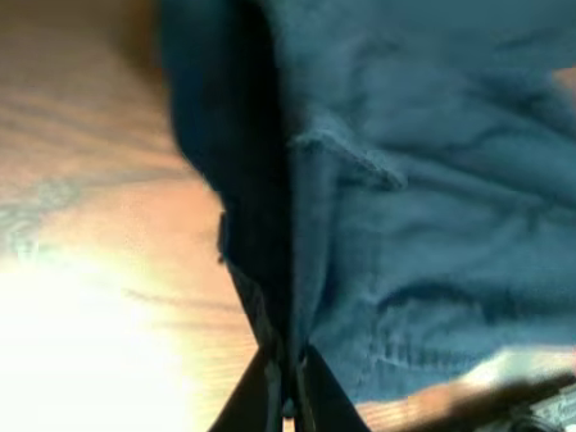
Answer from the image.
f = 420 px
depth order the shorts at x=452, y=217 vs point x=77, y=200 - farther ... shorts at x=452, y=217
distance from camera to point x=62, y=401 (cm) ... 20.4
point x=533, y=330 → point x=536, y=48 length (cm) ... 24.7
relative depth point x=536, y=48 wrt point x=40, y=69 (cm) ... 17.9
farther target (point x=533, y=330, point x=385, y=57) ... point x=533, y=330
